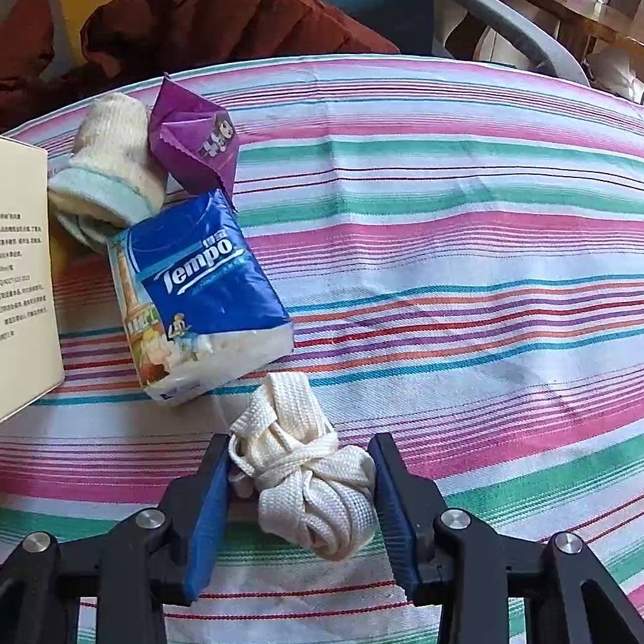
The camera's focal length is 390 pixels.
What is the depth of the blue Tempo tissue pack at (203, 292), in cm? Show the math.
True span ≈ 5.1 cm
Edge pixels: (124, 330), (260, 265)
Apparent span = sqrt((260 - 124)^2 + (330 - 265)^2) = 151 px
Distance from the camera = focal length * true span / apparent span = 390 * 5.1 / 151 = 13.2 cm
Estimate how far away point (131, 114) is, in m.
0.146
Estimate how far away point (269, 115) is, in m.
0.209
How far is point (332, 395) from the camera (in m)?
0.133
